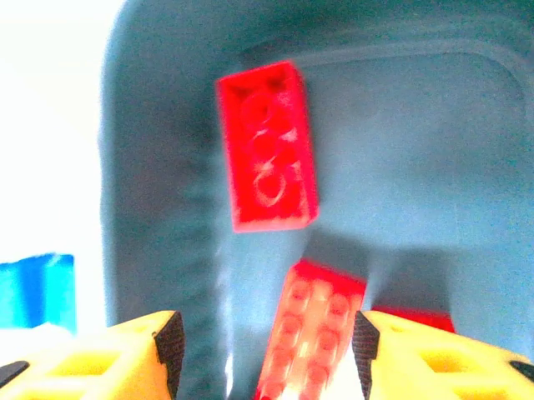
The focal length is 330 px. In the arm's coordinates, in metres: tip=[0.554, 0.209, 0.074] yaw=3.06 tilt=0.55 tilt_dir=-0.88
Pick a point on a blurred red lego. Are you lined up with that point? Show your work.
Blurred red lego: pixel (313, 333)
Where the gripper would land: (311, 282)
Error right in the picture ≈ 0.001 m
Error up in the picture ≈ -0.021 m
Picture right, in the arm's axes = (cos(yaw), sin(yaw)) = (cos(3.06), sin(3.06)) = (-0.997, 0.082)
Picture up, in the arm's axes = (-sin(yaw), cos(yaw)) = (-0.082, -0.997)
Move = error right * picture right + error up * picture up = 0.001 * (-0.997, 0.082) + (-0.021) * (-0.082, -0.997) = (0.001, 0.021) m
New position = tip + move = (0.554, 0.209) + (0.001, 0.021) = (0.555, 0.230) m
Length of the move = sqrt(0.001^2 + 0.021^2) = 0.021 m
Lined up (within 0.02 m)? 0.021 >= 0.02, so no
